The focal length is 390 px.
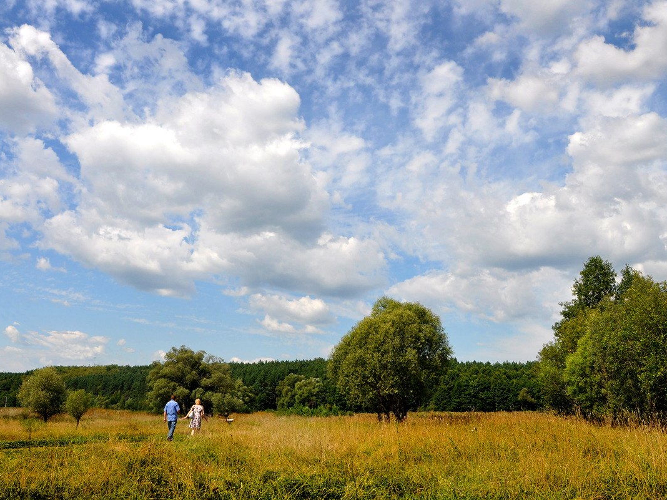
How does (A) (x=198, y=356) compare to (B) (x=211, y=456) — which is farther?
(A) (x=198, y=356)

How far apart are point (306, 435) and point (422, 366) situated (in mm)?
22561

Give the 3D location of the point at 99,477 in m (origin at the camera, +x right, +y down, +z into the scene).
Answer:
(-4.53, 4.43, 7.34)

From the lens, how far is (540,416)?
18751mm

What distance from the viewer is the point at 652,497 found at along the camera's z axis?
6865 millimetres

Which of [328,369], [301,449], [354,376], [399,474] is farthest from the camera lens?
[328,369]

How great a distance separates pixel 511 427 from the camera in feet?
45.6

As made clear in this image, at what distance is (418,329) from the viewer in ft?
105

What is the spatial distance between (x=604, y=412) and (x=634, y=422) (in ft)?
47.4

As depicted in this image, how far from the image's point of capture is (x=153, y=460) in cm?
849

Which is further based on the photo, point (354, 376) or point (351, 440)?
point (354, 376)

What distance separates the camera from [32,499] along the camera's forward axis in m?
6.70

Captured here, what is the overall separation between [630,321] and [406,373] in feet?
49.3

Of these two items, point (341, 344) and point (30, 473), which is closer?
point (30, 473)

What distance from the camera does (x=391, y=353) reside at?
29580mm

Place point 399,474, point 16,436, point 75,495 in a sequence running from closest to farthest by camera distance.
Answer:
1. point 75,495
2. point 399,474
3. point 16,436

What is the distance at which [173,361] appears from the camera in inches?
1813

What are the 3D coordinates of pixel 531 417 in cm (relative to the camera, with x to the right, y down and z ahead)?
(892, 761, 1780)

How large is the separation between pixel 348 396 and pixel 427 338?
31.8 ft

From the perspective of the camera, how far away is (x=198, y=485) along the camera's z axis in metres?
7.32

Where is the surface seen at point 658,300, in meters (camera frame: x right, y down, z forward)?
(15.98, 2.53, 19.59)

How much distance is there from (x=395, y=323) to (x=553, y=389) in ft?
68.7

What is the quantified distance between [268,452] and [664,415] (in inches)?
751
